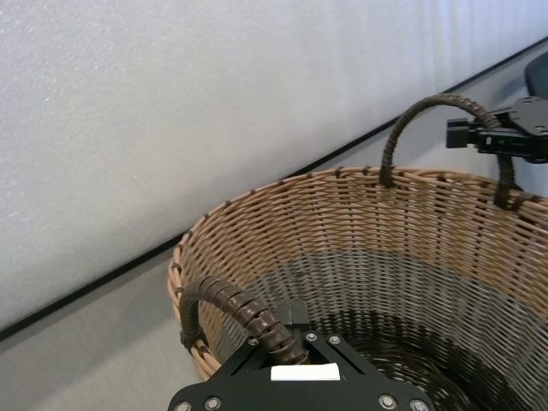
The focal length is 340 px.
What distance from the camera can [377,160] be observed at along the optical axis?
0.757m

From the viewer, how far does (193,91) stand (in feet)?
1.513

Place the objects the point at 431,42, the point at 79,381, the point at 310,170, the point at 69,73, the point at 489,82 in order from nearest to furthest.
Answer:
the point at 69,73 → the point at 79,381 → the point at 310,170 → the point at 431,42 → the point at 489,82

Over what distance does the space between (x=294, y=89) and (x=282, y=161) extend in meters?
0.120

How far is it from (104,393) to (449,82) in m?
0.972

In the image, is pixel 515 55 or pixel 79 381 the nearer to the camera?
pixel 79 381

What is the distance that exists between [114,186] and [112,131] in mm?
68

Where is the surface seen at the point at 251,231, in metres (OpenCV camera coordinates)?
(-0.025, 0.030, 0.441)

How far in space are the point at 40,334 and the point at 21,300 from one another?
0.064m

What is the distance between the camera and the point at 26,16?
13.57 inches

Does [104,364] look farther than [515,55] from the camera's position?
No

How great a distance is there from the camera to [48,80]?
0.366 metres

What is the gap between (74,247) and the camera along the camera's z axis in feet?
1.356

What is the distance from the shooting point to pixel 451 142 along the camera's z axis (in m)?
0.328

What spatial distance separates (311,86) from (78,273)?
45.5cm

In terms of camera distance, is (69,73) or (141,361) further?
(141,361)

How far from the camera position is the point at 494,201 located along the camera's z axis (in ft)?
1.088

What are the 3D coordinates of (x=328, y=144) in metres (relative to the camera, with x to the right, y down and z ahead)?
(0.108, -0.120, 0.626)

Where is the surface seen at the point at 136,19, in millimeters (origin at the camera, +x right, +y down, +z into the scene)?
(-161, -229, 403)

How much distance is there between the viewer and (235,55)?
1.590 ft

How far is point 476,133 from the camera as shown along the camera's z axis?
1.029ft

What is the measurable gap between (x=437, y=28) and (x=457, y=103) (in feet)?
1.828

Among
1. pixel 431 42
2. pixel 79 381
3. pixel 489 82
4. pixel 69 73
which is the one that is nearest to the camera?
pixel 69 73
